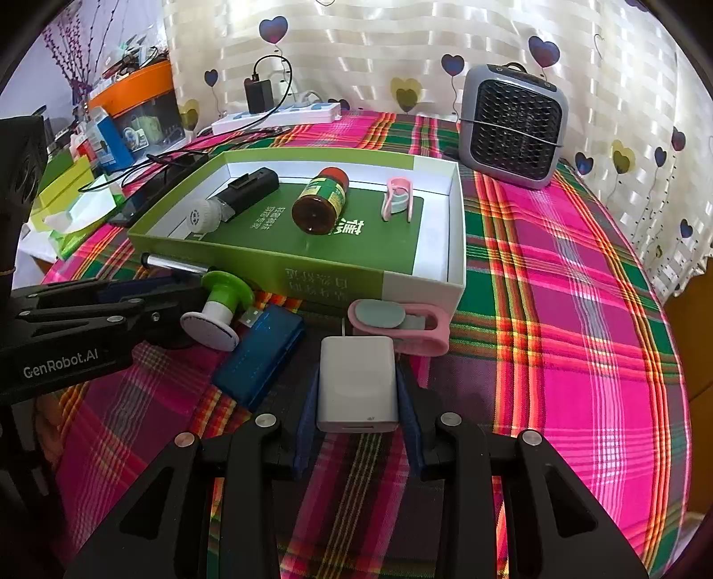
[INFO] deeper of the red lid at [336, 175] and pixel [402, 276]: the red lid at [336, 175]
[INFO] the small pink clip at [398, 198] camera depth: 197 mm
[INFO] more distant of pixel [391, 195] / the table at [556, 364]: pixel [391, 195]
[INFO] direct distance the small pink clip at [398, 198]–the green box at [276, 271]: 113 mm
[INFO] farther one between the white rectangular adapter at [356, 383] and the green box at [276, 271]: the green box
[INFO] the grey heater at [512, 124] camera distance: 201 mm
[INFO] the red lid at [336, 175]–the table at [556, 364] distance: 195 mm
